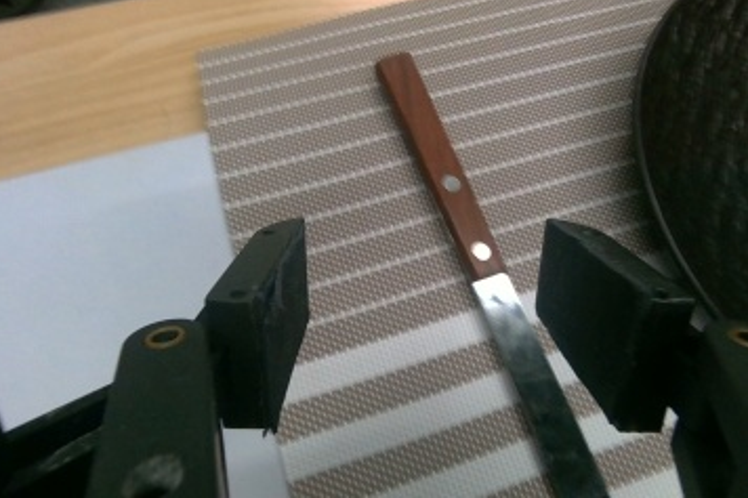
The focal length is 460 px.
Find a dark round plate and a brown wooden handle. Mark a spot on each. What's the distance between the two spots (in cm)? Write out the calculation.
Dark round plate: pixel (730, 95), depth ≈ 17.8 cm
Brown wooden handle: pixel (398, 72), depth ≈ 18.3 cm
Gap in the image plane ≈ 13.1 cm
Depth gap = 18.3 - 17.8 = 0.5 cm
Total distance = sqrt(gap in the image plane^2 + depth gap^2) = sqrt(13.1^2 + 0.5^2) = 13.1 cm
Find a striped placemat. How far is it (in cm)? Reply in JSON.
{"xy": [402, 427], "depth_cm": 15.0}
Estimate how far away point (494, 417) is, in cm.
15.1
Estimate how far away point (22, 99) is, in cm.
20.4
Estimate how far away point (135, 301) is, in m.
0.16
